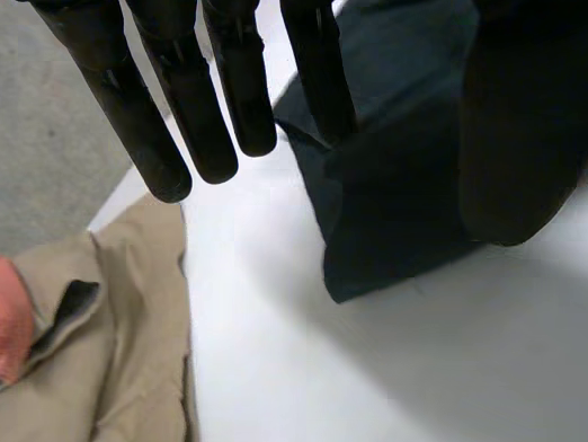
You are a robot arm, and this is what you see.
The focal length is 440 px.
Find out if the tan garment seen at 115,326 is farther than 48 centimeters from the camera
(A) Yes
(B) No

B

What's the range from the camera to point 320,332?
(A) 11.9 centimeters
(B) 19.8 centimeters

B

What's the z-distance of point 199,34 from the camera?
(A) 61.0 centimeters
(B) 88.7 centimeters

A

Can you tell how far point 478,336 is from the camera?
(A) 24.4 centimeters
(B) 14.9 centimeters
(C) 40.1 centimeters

B

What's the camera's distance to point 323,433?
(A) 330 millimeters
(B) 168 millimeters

B

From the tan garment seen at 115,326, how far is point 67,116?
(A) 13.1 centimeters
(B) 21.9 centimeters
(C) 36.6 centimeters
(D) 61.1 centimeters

C

